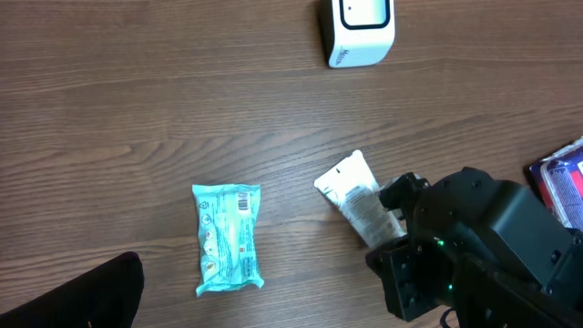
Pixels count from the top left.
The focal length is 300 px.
what's the side-to-side gap from the fingers to the packet at x=228, y=201
Round it. Write numbers in words.
Left by eight centimetres.
I want to know how far the packet at x=228, y=201 is from the camera. Round it. Write numbers in words.
Thirty-seven centimetres.
